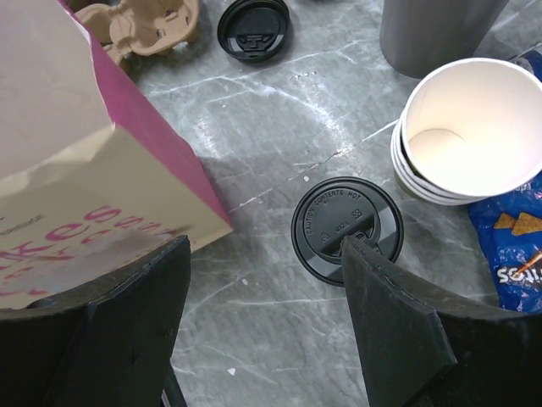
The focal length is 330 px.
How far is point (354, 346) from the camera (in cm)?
36.4
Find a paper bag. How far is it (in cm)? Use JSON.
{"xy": [102, 182], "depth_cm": 18.1}
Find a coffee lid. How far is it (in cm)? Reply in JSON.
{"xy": [343, 207], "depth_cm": 26.4}
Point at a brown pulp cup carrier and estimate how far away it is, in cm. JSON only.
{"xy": [141, 27], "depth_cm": 42.9}
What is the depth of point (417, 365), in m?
0.069
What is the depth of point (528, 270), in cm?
27.8
